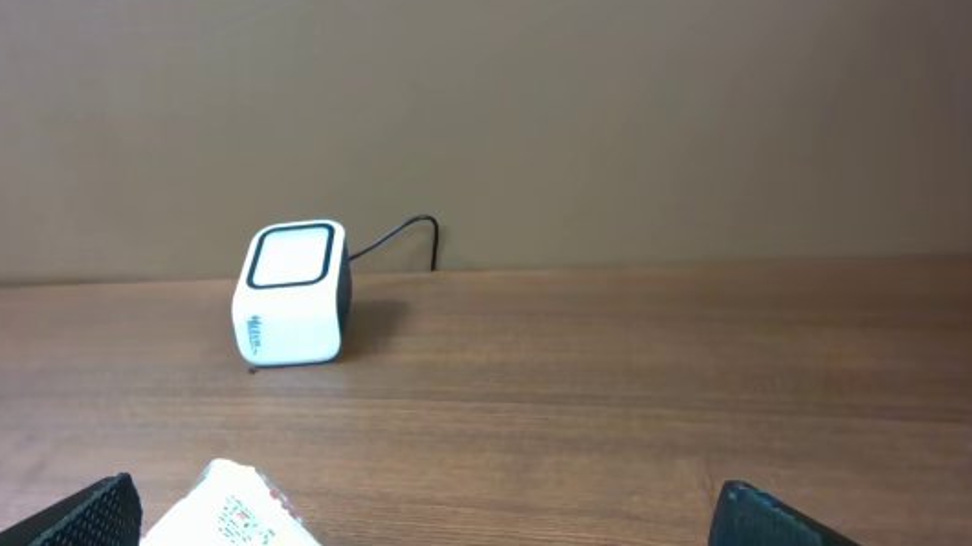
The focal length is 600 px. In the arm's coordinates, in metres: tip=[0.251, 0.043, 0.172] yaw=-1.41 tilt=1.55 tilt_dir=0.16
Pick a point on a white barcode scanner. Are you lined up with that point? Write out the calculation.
White barcode scanner: pixel (294, 290)
Where the gripper would land if lowered vertically: below the picture
Offset right in the picture ≈ -0.123 m
Offset up in the picture ≈ 0.371 m
Picture right, in the arm's axes = (cos(yaw), sin(yaw)) = (cos(-1.41), sin(-1.41)) = (0.160, -0.987)
Picture up, in the arm's axes = (-sin(yaw), cos(yaw)) = (0.987, 0.160)
Move = offset right · picture right + offset up · picture up = -0.123 · (0.160, -0.987) + 0.371 · (0.987, 0.160) = (0.346, 0.181) m
Target = tip + move = (0.251, 0.043) + (0.346, 0.181) = (0.597, 0.224) m
Distance to move = √(0.346² + 0.181²) = 0.390 m
Lined up (within 0.02 m)? 0.390 ≥ 0.02, so no
